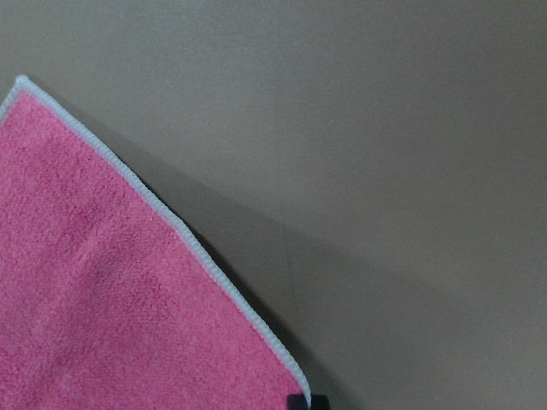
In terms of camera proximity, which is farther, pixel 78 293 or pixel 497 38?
pixel 78 293

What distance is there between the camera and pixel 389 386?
192 mm

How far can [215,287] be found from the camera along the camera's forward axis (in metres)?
0.198

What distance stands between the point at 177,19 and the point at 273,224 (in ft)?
0.392

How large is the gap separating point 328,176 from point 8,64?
194 mm

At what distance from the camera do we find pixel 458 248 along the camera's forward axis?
0.186 meters

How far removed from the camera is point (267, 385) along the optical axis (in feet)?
0.611

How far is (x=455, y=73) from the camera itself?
0.606ft

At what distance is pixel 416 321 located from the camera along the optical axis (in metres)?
0.189

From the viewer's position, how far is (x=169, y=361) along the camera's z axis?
0.652ft

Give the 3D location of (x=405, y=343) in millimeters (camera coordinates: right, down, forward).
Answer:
(64, 68, 190)

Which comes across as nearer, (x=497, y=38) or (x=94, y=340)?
(x=497, y=38)

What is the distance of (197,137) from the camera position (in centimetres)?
20.7

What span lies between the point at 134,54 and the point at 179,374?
0.555 ft

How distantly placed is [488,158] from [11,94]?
0.257 metres

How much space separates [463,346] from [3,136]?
0.270 meters

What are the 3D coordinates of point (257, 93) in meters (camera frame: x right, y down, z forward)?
(-0.008, -0.056, 0.201)

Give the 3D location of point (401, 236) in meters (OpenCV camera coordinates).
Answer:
(0.061, 0.016, 0.190)

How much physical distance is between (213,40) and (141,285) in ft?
0.435

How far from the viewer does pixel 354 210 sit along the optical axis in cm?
19.4
